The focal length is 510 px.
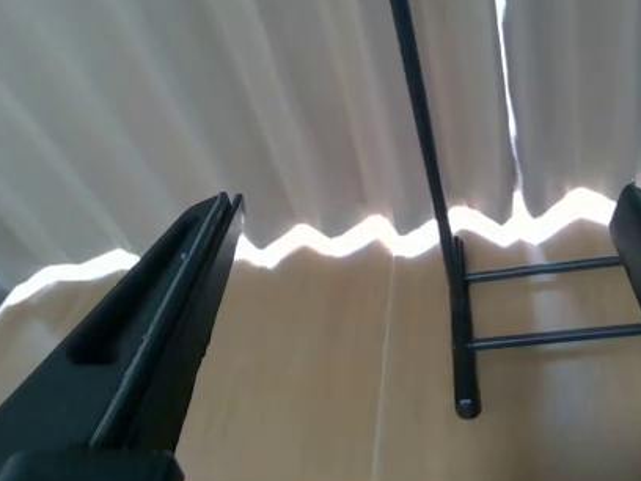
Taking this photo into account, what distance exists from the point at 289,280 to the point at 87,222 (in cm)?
57.3

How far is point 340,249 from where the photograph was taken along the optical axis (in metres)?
1.162

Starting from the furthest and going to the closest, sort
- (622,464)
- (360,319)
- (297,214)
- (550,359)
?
(297,214), (360,319), (550,359), (622,464)

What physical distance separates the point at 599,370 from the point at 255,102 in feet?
2.577

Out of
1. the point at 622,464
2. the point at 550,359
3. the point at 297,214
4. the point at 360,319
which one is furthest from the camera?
the point at 297,214

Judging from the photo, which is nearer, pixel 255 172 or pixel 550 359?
pixel 550 359

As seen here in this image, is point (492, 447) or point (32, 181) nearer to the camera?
point (492, 447)

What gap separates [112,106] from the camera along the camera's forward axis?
43.27 inches

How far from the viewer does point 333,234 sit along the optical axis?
1.205 metres

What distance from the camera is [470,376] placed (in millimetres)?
831

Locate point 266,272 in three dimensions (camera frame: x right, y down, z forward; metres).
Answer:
(-0.119, 0.071, 1.199)

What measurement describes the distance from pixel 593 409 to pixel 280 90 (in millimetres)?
766

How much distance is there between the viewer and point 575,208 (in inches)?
39.78

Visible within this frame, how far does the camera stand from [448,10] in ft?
2.745

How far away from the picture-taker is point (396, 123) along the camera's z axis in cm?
96.5

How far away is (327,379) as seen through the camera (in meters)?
0.950

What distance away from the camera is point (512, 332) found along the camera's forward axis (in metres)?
0.877

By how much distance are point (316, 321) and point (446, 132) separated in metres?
0.455

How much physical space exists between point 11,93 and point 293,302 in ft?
2.346

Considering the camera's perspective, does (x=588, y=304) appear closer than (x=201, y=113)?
Yes

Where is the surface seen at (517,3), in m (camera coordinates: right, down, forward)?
(0.311, -0.375, 0.779)

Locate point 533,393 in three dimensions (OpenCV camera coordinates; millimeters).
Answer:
(337, 243, 791)

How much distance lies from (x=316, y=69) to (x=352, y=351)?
0.526 meters
